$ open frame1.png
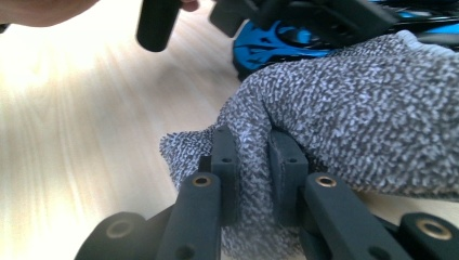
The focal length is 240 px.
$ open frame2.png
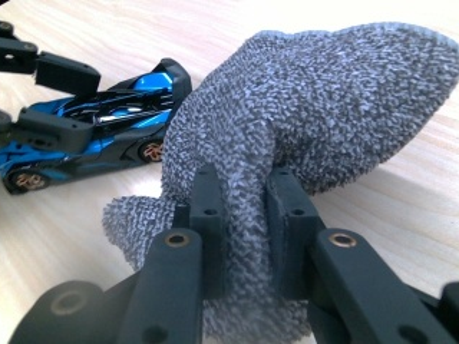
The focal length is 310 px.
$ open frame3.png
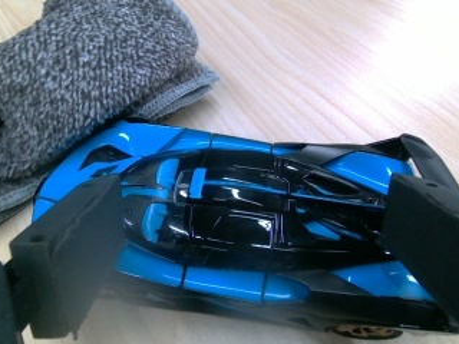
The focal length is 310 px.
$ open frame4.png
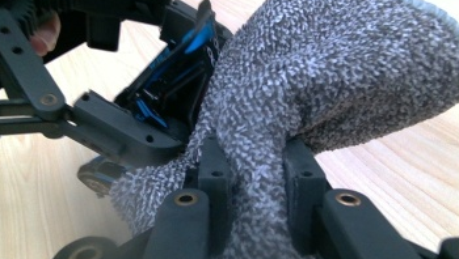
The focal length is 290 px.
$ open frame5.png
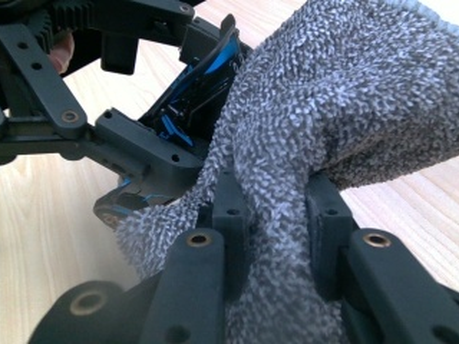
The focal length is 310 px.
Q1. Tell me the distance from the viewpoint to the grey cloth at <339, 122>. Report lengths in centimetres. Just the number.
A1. 8.0

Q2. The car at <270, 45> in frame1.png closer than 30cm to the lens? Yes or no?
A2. yes

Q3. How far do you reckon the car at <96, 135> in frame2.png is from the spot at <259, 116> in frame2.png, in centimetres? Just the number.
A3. 14.0

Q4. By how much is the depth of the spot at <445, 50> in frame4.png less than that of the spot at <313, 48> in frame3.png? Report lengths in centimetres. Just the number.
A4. 13.1

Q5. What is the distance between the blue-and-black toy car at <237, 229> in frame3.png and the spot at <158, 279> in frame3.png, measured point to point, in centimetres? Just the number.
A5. 2.8

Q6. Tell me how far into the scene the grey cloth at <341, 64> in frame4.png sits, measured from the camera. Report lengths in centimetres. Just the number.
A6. 8.2

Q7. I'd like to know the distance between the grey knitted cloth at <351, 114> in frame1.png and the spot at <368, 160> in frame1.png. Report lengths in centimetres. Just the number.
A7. 1.6

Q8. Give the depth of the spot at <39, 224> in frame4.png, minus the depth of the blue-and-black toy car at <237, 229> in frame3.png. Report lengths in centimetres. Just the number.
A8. 17.1

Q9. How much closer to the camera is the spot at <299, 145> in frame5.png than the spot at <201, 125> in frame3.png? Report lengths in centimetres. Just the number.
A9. 8.1

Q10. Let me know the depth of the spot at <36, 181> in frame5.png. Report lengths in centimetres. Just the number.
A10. 34.7

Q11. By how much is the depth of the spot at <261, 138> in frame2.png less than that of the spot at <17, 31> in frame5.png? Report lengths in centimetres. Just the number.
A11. 2.3

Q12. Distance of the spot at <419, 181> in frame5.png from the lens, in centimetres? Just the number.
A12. 22.2

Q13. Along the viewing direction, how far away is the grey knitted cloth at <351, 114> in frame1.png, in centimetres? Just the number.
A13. 7.8

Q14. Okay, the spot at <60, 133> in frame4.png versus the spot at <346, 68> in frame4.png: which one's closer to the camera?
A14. spot at <346, 68> in frame4.png

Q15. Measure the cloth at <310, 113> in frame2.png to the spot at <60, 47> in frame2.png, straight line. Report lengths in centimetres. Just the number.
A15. 32.2

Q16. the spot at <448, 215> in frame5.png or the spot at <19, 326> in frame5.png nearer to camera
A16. spot at <448, 215> in frame5.png

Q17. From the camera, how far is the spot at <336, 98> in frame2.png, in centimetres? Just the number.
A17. 9.8

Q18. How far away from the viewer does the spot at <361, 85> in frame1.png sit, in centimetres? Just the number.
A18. 7.9

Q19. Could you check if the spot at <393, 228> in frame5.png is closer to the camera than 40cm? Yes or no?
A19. yes

